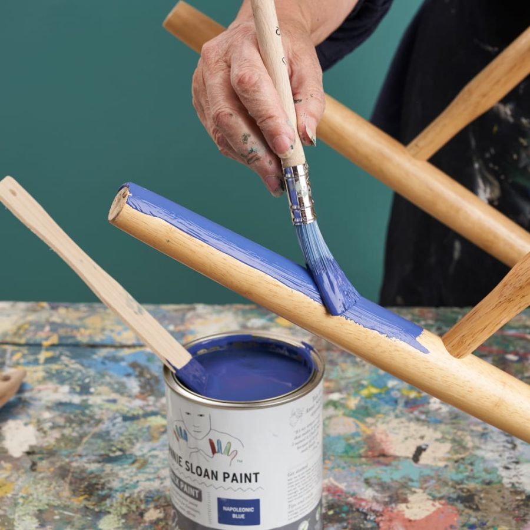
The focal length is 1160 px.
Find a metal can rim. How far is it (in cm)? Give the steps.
Position in the image: (259, 403)
Opposite edges: (166, 384), (324, 367)
Span in pixels = √((324 - 166)² + (384 - 367)²) = 159 px
Physical span ≈ 10.3 cm
Distance = focal length · physical span / span in pixels = 1160 · 10.3 / 159 = 75.1 cm
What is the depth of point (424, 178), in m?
1.012
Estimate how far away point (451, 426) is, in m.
0.952
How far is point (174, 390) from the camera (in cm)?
75.0
